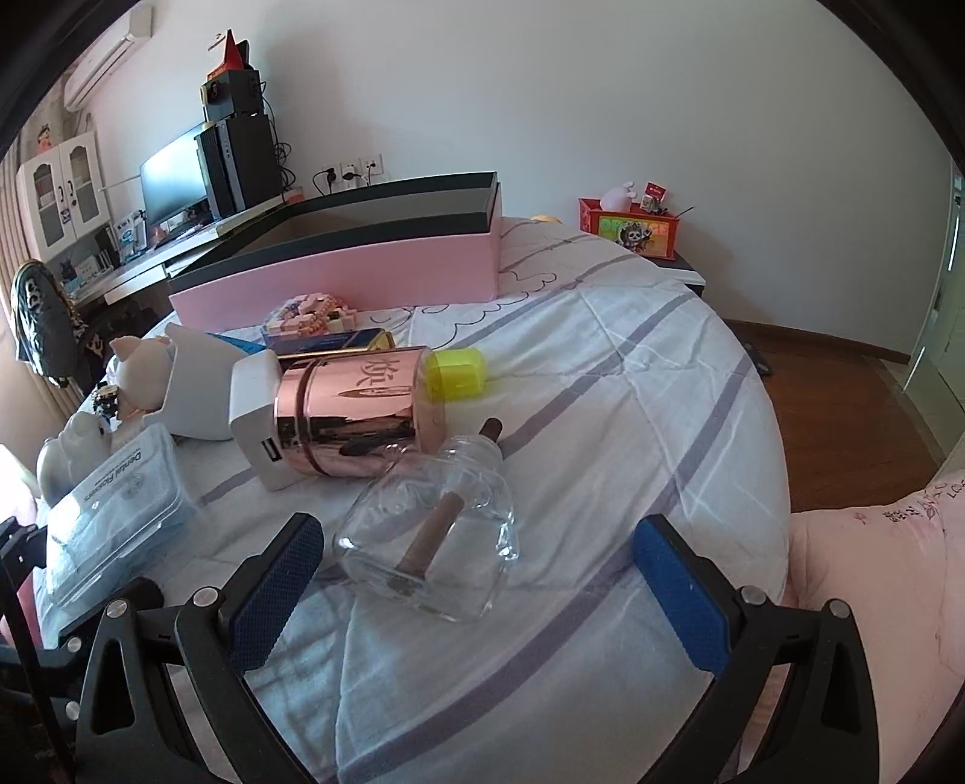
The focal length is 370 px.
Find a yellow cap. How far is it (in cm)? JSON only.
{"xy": [460, 366], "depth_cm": 15.8}
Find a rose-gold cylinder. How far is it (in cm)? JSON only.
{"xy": [347, 415], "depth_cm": 11.2}
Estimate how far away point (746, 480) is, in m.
0.114
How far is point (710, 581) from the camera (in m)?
0.068
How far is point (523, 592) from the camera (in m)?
0.097
